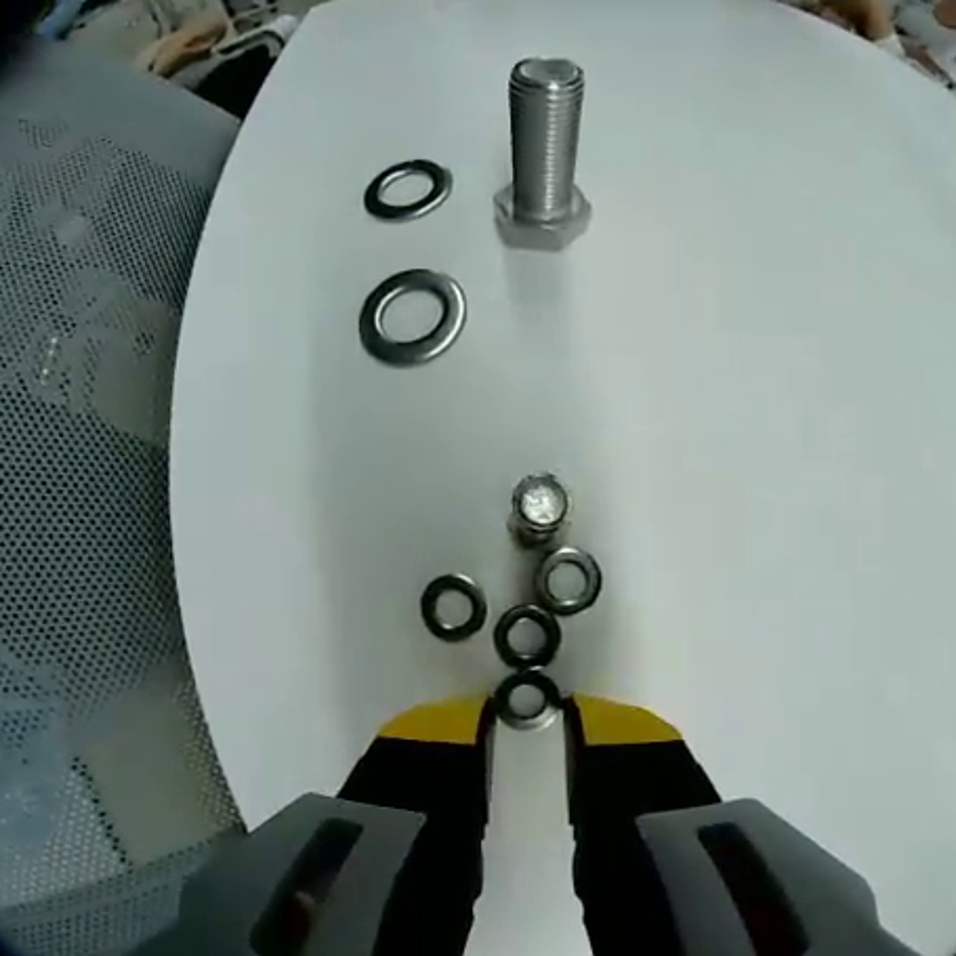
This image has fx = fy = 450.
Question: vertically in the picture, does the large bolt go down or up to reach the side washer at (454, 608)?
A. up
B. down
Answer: B

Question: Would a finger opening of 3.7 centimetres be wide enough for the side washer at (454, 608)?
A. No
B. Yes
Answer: B

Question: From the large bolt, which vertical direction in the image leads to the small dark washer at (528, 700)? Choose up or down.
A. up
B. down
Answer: B

